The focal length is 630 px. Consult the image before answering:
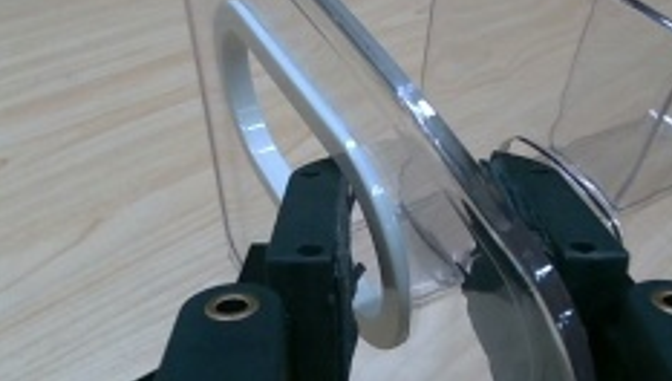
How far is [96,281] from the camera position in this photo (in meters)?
0.243

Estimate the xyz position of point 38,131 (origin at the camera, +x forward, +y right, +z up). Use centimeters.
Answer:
(31.2, -14.2, 2.8)

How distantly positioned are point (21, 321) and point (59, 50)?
189mm

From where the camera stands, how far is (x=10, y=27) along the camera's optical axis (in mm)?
384

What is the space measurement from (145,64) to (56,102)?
0.169 feet

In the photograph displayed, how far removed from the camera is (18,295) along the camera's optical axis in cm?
23.8

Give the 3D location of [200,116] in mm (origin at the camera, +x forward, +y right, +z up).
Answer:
(320, -67, 36)

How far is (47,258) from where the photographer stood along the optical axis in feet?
0.828

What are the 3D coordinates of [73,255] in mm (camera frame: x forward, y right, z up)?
(253, -103, -26)

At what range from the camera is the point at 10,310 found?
0.767 feet

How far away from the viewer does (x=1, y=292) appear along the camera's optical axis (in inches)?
9.44

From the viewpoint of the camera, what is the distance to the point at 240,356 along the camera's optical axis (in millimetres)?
65

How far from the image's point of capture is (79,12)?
1.303 feet

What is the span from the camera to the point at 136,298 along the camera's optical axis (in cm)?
23.7
